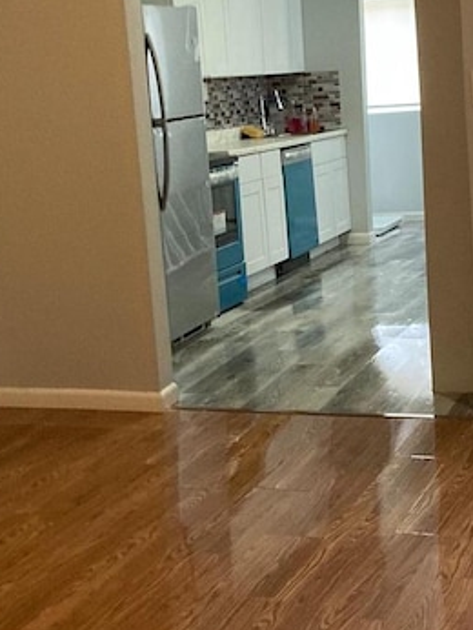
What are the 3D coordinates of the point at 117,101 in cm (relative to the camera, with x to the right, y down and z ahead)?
(-46, -83, 438)

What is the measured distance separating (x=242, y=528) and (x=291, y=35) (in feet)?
17.9

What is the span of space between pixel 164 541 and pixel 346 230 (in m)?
5.27

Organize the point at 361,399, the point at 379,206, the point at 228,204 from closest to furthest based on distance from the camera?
the point at 361,399 < the point at 228,204 < the point at 379,206

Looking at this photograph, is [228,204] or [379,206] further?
[379,206]

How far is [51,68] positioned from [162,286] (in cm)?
96

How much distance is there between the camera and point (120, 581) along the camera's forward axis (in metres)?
3.02

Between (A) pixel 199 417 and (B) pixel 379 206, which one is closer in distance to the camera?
(A) pixel 199 417

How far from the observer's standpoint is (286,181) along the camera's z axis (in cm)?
720

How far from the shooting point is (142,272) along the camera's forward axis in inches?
177

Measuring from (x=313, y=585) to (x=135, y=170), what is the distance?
2046mm

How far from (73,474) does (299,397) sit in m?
1.06

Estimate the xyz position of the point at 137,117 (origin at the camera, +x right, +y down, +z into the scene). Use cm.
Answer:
(-38, -76, 438)

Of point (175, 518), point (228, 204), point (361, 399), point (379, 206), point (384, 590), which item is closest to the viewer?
point (384, 590)

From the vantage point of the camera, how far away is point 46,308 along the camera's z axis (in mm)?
4676

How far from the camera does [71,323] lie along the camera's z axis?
183 inches

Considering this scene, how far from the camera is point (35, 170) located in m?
4.56

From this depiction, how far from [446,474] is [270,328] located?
7.71 feet

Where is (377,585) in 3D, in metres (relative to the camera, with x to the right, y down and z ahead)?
(0.35, 0.67, 2.87)

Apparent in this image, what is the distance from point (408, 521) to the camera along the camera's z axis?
3259mm

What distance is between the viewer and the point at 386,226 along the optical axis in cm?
891

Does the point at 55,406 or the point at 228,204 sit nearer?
the point at 55,406

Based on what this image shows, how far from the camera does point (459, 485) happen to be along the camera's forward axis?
349cm
